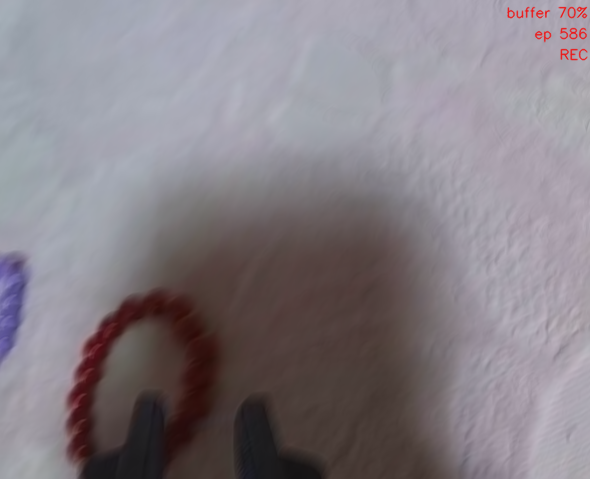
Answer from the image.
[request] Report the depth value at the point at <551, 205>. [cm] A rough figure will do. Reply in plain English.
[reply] From the lens, the point at <551, 205> is about 14 cm away.
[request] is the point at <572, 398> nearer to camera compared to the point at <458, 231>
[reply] Yes.
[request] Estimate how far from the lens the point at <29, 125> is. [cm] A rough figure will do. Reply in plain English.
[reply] The distance between the camera and the point at <29, 125> comes out to 25 cm.
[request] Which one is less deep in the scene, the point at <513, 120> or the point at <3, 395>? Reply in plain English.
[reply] Of the point at <513, 120> and the point at <3, 395>, the one in front from the camera's view is the point at <513, 120>.
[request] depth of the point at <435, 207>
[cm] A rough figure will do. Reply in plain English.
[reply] From the viewpoint of this photo, the point at <435, 207> is 15 cm away.
